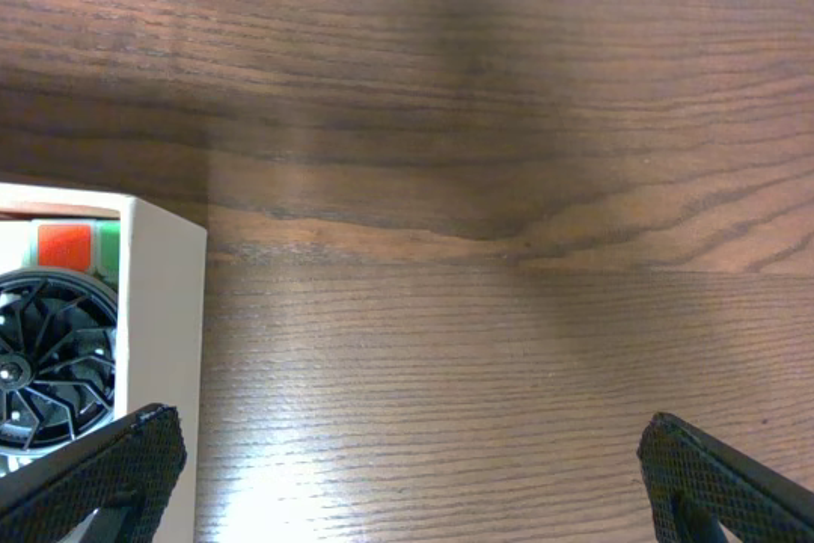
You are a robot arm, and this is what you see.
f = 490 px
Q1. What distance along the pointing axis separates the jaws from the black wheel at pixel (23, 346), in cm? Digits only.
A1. 3.7

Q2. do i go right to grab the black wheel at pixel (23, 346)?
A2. No.

